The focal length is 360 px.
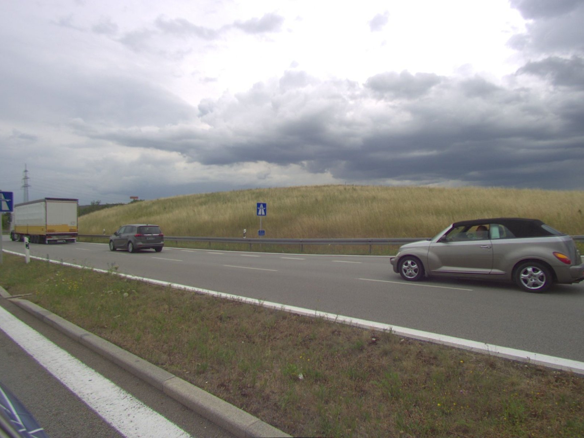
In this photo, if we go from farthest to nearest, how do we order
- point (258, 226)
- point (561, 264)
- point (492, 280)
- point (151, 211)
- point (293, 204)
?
point (151, 211) > point (293, 204) > point (258, 226) > point (492, 280) > point (561, 264)

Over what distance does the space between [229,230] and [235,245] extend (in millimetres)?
4735

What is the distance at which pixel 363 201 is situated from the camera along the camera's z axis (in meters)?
37.0

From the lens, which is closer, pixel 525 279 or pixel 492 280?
pixel 525 279

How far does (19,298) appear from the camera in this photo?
7765 millimetres

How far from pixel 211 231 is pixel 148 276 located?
2223cm

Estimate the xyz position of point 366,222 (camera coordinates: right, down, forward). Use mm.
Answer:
(5151, 217, 25077)

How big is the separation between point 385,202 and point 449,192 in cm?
744

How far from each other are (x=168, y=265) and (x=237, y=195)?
42.9 meters

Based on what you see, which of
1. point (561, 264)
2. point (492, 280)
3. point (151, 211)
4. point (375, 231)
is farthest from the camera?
point (151, 211)

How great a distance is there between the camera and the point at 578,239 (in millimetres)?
6776

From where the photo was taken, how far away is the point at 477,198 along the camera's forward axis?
31.7 metres

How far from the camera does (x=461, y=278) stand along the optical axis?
817 centimetres

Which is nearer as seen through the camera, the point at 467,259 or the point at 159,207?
the point at 467,259

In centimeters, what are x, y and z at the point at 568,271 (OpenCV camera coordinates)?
(520, 95, 682)

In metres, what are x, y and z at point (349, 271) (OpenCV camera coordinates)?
(1.81, 1.61, 11.45)

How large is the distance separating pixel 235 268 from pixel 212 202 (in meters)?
40.3

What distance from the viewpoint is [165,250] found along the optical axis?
21344 mm

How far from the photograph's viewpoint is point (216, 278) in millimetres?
9947

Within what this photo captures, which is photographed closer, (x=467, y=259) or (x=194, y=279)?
(x=467, y=259)

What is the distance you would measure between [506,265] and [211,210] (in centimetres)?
3824

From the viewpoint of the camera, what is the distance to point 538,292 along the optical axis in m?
7.22

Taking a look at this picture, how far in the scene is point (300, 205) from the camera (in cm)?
3868
